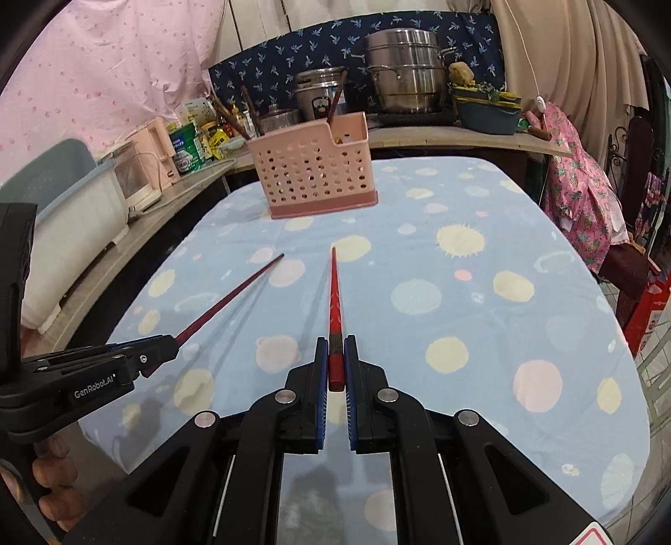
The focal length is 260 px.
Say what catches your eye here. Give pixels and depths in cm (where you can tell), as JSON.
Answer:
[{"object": "glossy bright-red chopstick", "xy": [335, 293]}, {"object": "perforated pink plastic caddy", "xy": [312, 176], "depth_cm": 37.0}]

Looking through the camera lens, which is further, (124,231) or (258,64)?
(258,64)

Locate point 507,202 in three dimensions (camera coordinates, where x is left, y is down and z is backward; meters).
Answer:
(-0.268, -0.125, -0.333)

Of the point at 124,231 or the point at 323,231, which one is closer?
the point at 323,231

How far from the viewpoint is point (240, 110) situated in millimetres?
1095

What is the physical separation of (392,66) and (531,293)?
0.787m

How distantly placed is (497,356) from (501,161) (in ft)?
2.464

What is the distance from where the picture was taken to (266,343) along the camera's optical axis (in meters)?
0.235

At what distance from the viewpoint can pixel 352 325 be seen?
0.232 meters

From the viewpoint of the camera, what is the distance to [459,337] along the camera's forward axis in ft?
0.642

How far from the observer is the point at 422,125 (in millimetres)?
722

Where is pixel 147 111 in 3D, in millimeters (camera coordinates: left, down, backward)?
(738, -663, -637)

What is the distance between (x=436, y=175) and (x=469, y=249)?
0.245 m

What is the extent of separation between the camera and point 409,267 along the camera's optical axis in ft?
0.892

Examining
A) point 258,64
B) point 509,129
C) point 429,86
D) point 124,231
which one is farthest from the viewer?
point 258,64

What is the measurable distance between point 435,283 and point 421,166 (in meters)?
0.364

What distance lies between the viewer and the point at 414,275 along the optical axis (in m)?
0.262

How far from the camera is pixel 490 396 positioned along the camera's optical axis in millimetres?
151
